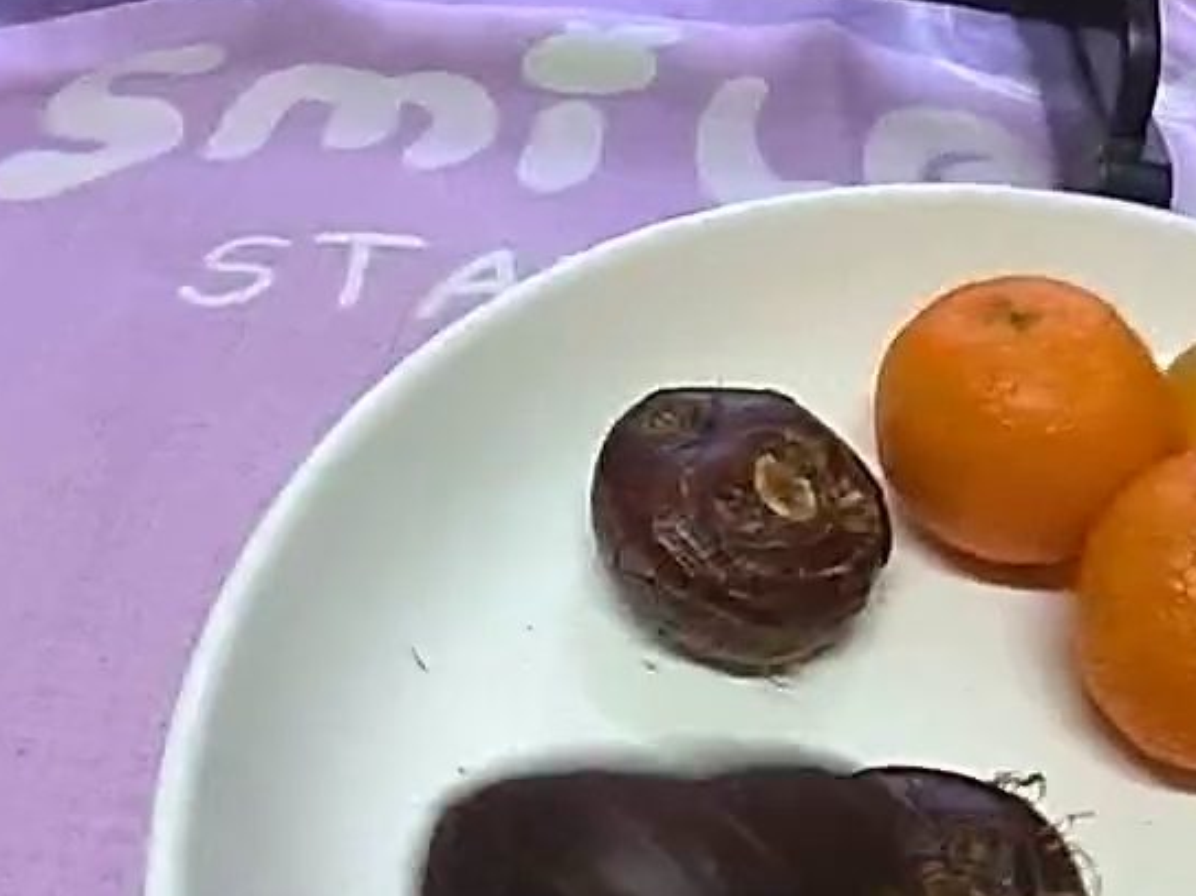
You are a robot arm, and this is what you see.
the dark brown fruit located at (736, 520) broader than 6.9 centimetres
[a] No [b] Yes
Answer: [a]
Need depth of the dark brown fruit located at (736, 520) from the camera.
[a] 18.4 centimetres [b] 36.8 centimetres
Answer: [a]
